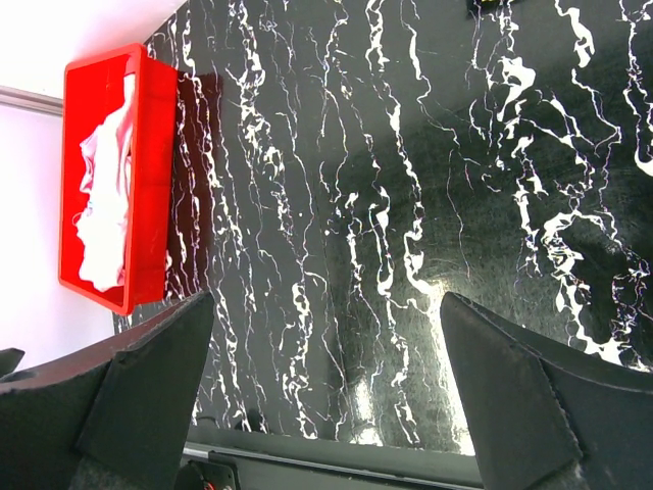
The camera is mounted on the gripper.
Which of the surface at (x=600, y=134) and the surface at (x=590, y=432) is the camera farther from? Format: JSON
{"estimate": "surface at (x=600, y=134)"}
which of the surface at (x=539, y=156) and the surface at (x=333, y=27) does the camera see from farther away
Format: JSON
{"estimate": "surface at (x=333, y=27)"}
What distance is the surface at (x=487, y=231) from the camera at (meters)? A rough figure will do. Format: JSON
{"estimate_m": 0.38}
Give the depth of the surface at (x=299, y=238) relative to the camera. [meters] A rough figure will do. Format: JSON
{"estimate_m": 0.52}
I want to know how far the surface at (x=387, y=246) is from the camera. [meters] A rough figure will do. Format: JSON
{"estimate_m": 0.45}
How long would a straight line from the surface at (x=299, y=238) to the surface at (x=539, y=156) be (meters)? A rough figure will do. Format: JSON
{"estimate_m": 0.29}
